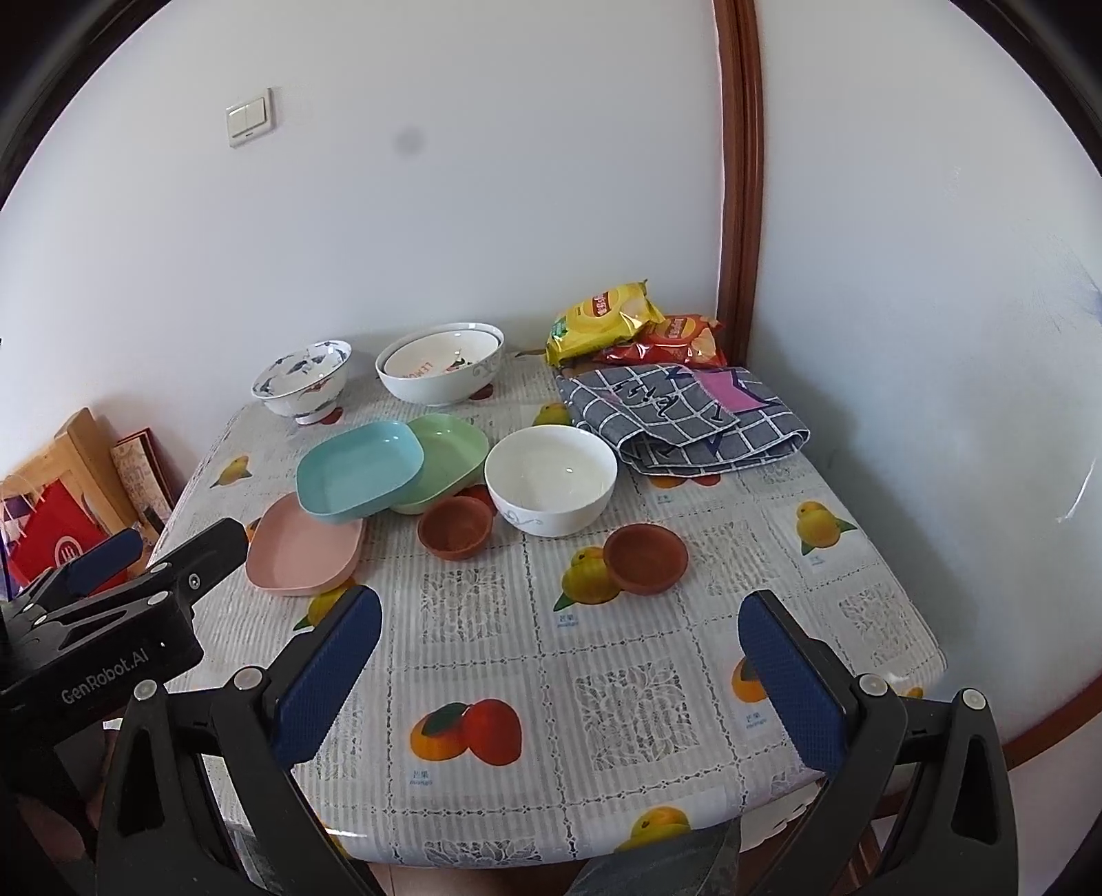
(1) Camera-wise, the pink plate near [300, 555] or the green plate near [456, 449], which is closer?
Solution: The pink plate near [300, 555] and the green plate near [456, 449] differ in depth, and the closer of them is the pink plate.
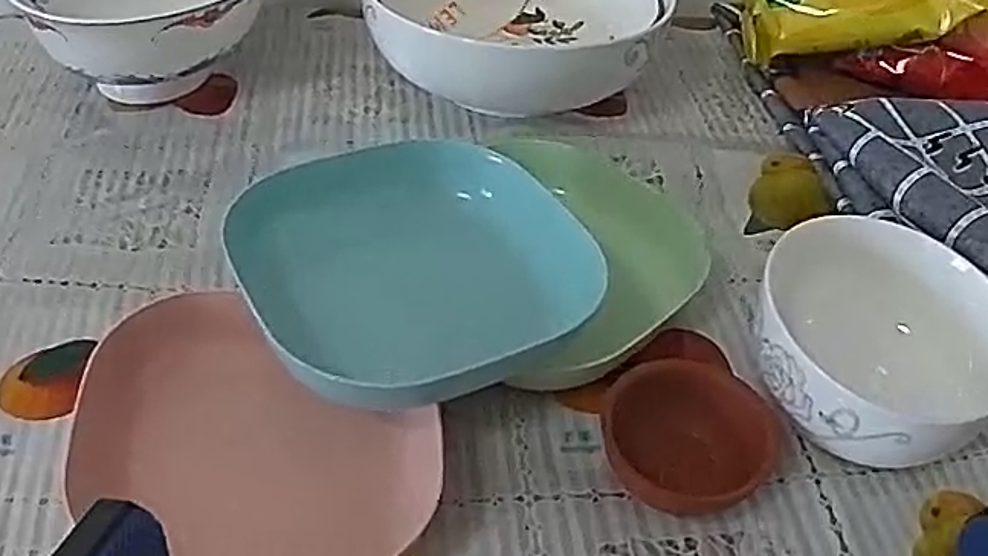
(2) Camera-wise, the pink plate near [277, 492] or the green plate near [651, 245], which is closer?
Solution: The pink plate near [277, 492] and the green plate near [651, 245] differ in depth, and the closer of them is the pink plate.
